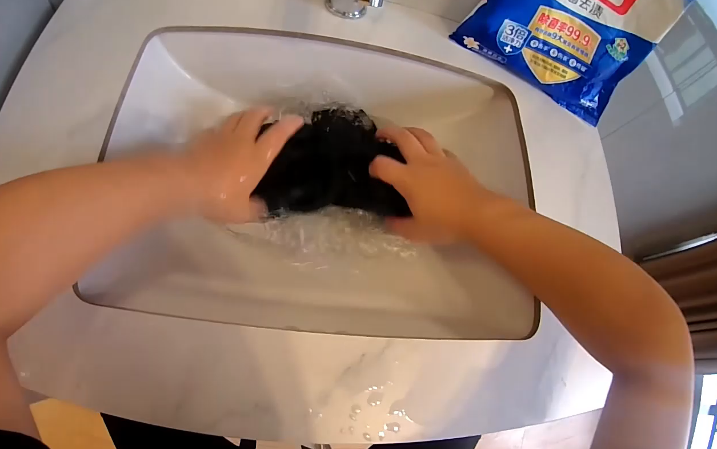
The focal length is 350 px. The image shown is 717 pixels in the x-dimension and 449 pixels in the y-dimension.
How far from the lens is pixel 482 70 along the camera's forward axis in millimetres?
390

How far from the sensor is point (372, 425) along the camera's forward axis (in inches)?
9.74

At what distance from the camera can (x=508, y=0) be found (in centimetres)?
31.0

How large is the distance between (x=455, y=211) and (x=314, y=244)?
163mm

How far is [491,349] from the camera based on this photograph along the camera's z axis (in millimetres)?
292

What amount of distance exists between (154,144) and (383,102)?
0.29 m

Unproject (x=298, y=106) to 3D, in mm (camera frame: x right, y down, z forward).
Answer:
(-73, -153, 434)

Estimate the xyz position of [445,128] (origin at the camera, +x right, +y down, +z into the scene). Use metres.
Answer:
(0.121, -0.132, 0.461)

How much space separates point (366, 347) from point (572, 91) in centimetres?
41.4

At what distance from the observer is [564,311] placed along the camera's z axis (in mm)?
261

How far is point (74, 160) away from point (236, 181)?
0.16 metres

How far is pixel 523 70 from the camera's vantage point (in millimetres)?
383

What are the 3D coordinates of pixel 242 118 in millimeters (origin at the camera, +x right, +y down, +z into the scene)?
(-116, -111, 338)

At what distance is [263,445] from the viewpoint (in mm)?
546

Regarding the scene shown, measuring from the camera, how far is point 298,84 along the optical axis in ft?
1.35

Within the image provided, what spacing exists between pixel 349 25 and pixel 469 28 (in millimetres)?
148

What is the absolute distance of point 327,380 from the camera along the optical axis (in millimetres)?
250
